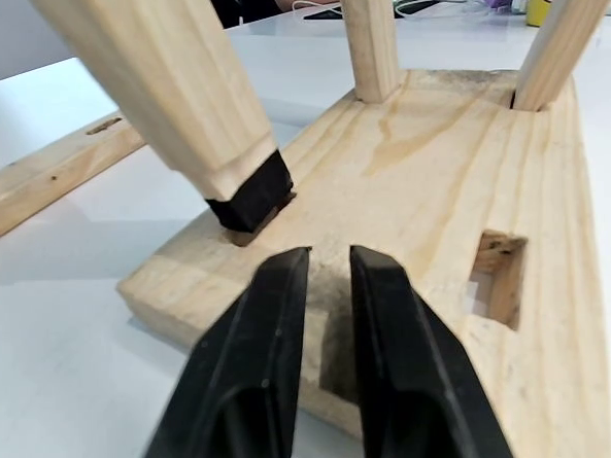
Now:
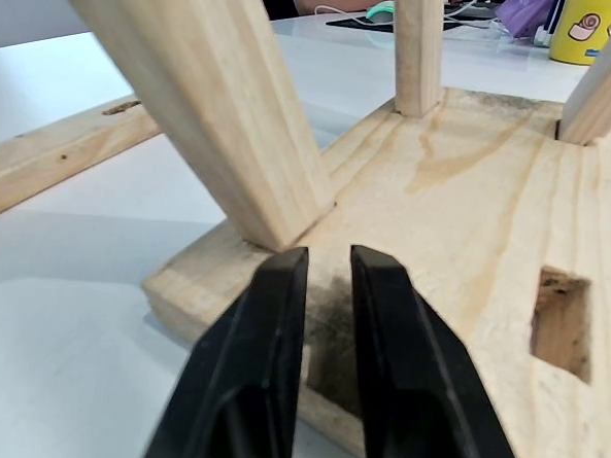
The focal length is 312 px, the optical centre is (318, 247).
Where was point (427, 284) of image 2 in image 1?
hidden
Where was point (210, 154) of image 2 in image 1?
moved
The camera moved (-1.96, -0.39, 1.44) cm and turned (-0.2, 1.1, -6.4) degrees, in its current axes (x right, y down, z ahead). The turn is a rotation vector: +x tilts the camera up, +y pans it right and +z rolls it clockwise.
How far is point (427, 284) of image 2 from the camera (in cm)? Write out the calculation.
Same point in image 1: hidden, so can't triangulate
Depth by eye ≈ 10.3 cm
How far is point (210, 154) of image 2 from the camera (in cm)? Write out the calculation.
Same point in image 1: it moved, so can't triangulate
Depth by eye ≈ 8.5 cm
